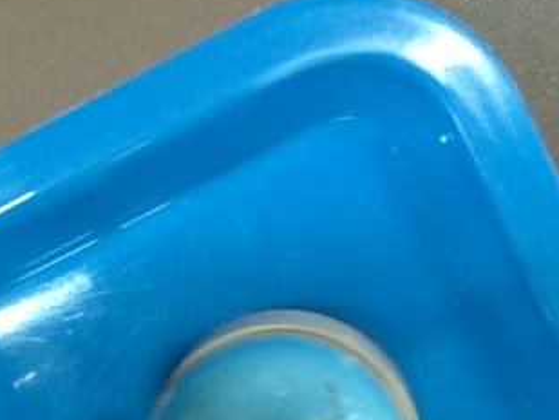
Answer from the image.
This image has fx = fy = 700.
For this image, determine the depth of the spot at (243, 397). (in cm) Answer: Roughly 14.5 centimeters from the viewpoint.
For this image, determine the depth of the spot at (395, 388). (in cm) Answer: Roughly 15.7 centimeters from the viewpoint.
For this image, determine the depth of the spot at (445, 4). (in cm) Answer: Roughly 16.4 centimeters from the viewpoint.
For this image, determine the depth of the spot at (554, 26). (in cm) Answer: Roughly 16.2 centimeters from the viewpoint.
For this image, determine the depth of the spot at (254, 393). (in cm) Answer: Roughly 14.5 centimeters from the viewpoint.
For this image, determine the depth of the spot at (40, 171). (in cm) Answer: Roughly 14.4 centimeters from the viewpoint.
What is the distance between the camera and the spot at (80, 375)? (in cm) Answer: Roughly 17.9 centimeters from the viewpoint.
